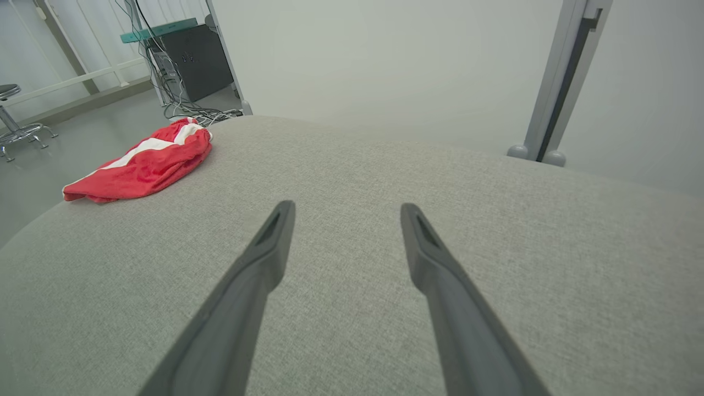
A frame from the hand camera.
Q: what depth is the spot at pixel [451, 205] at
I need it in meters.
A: 0.268 meters
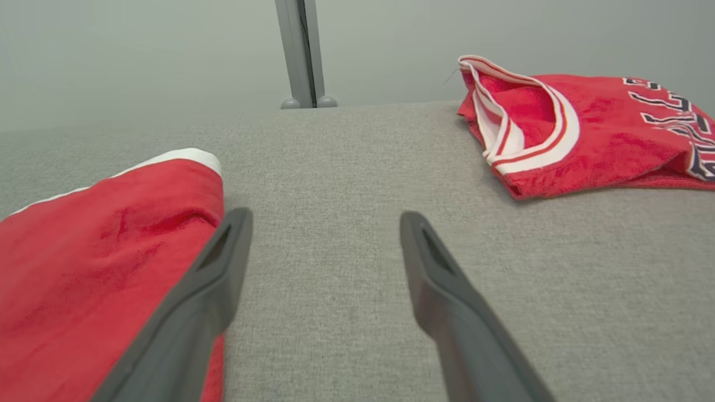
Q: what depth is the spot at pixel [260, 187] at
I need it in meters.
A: 0.296 meters
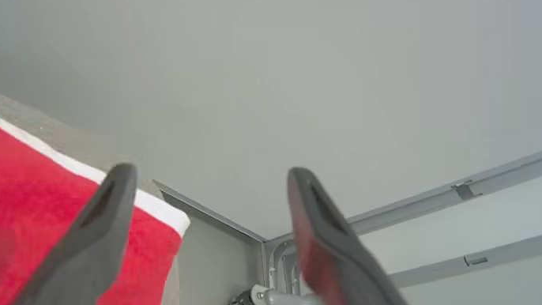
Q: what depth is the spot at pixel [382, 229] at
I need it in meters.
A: 0.864 meters
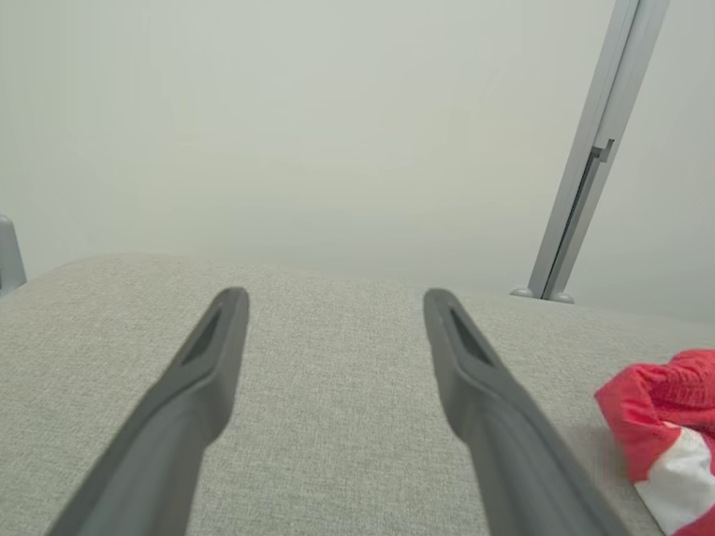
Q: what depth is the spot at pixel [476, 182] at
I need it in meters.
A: 0.731 meters
